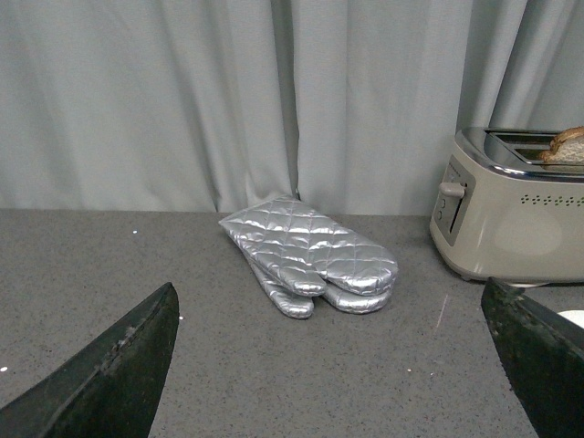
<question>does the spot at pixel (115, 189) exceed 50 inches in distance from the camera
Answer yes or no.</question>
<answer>No.</answer>
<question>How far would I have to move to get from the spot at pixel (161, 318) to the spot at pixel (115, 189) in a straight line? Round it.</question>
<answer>Roughly 26 inches.</answer>
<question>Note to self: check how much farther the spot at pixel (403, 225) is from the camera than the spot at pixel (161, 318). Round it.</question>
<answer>Roughly 23 inches.</answer>
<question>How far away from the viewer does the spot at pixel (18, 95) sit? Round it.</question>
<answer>Roughly 22 inches.</answer>
